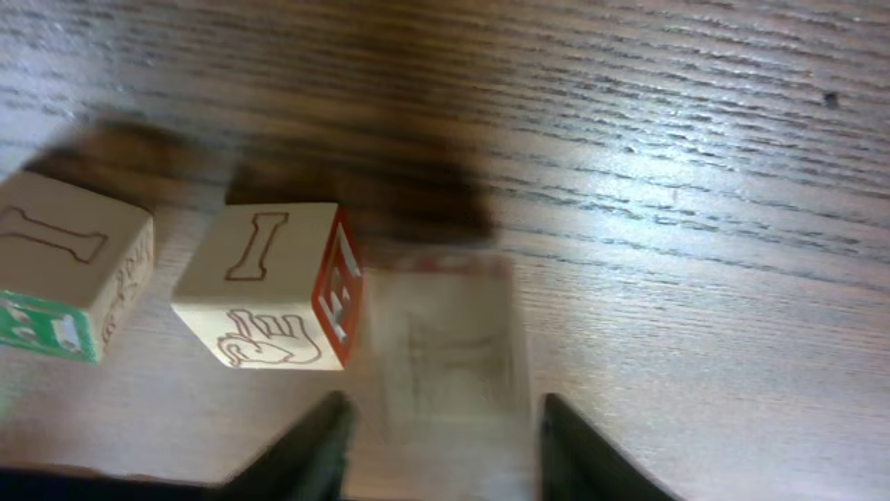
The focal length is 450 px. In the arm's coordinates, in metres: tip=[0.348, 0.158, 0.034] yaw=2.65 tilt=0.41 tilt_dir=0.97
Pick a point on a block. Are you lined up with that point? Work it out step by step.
Block: at (75, 235)
Going straight down, the gripper lands at: (443, 356)
Error right in the image: about -0.083 m
Error up in the image: about 0.022 m
Image right, in the arm's axes = (cos(yaw), sin(yaw)) = (cos(2.65), sin(2.65)) = (-0.882, 0.472)
Image up, in the arm's axes = (-sin(yaw), cos(yaw)) = (-0.472, -0.882)
Move = error right * image right + error up * image up = -0.083 * (-0.882, 0.472) + 0.022 * (-0.472, -0.882) = (0.063, -0.059) m
Goal = tip + move = (0.348, 0.158) + (0.063, -0.059) = (0.411, 0.099) m
Length of the move = sqrt(0.063^2 + (-0.059)^2) = 0.086 m
Lined up (within 0.02 m)? 0.086 >= 0.02, so no
